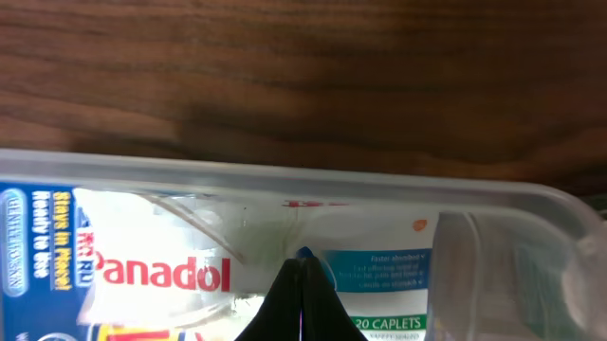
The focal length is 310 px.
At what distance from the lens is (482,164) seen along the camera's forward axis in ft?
0.512

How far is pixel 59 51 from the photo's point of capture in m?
0.154

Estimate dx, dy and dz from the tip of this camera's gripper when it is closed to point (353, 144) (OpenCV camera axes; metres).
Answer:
(0.027, -0.047, 0.061)

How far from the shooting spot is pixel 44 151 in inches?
6.15

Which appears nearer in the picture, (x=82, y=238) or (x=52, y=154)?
(x=82, y=238)

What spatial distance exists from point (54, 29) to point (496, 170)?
0.234 meters

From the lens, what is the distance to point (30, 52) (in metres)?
0.154

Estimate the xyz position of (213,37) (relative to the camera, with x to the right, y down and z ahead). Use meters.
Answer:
(-0.043, -0.065, 0.152)

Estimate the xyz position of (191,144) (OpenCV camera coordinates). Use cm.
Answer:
(-5.6, -1.2, 15.6)

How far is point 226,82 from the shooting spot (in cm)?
15.4

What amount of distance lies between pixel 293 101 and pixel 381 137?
4.8 cm

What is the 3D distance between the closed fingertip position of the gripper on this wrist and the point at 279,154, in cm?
7.5

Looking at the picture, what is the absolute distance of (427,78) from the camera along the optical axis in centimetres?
15.3

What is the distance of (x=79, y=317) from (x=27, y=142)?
0.305 ft

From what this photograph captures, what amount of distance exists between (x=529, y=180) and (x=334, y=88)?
0.111 metres

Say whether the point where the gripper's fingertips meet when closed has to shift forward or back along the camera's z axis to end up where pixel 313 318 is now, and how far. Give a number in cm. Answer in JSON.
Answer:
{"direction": "back", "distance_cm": 3.4}

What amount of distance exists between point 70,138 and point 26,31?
57mm

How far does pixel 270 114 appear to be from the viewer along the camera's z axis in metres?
0.155

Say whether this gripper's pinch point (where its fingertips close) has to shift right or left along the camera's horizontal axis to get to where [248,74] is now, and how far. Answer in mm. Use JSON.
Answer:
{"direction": "left", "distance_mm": 26}

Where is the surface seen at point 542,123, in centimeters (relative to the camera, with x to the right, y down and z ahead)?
(12.3, -2.3, 15.4)

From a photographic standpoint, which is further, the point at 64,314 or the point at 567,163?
the point at 567,163

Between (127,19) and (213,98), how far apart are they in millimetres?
58

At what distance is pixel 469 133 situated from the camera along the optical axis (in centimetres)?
15.5

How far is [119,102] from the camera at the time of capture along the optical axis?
0.155 m
